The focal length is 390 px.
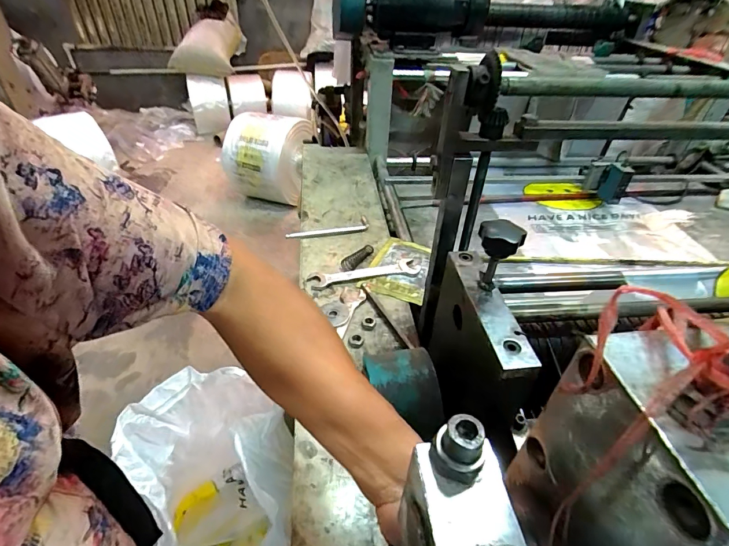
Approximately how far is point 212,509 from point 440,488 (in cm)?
91.0

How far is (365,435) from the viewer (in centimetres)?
27.0

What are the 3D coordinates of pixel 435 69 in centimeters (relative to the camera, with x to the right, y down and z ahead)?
(16.9, -48.2, 92.2)

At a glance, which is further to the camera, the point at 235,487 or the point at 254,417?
the point at 235,487

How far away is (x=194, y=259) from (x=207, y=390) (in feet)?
1.424

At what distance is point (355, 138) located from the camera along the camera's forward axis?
1594 mm

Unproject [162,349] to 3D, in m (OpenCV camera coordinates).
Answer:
(-0.849, 0.323, 1.640)

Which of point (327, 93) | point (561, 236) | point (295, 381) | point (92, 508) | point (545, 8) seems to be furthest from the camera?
point (327, 93)

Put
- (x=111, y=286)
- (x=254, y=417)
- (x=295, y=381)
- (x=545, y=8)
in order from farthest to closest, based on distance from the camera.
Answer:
(x=545, y=8) > (x=254, y=417) > (x=295, y=381) > (x=111, y=286)

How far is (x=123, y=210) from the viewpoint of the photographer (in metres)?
0.246

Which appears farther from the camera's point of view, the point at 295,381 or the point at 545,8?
the point at 545,8

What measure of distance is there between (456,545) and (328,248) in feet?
1.813

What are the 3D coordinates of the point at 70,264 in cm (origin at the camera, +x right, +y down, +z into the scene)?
(-17.0, -0.5, 22.6)

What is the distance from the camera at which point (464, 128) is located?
14.72 inches

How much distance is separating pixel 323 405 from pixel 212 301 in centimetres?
11.9

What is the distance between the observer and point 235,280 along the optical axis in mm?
310

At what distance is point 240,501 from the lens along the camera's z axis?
879 millimetres

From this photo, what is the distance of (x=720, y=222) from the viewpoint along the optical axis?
0.900 meters

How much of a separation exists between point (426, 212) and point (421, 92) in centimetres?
31.6

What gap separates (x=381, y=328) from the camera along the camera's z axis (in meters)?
0.538

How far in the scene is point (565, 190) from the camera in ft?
3.079

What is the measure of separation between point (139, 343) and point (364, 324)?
4.854 ft

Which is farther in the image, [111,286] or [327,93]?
[327,93]
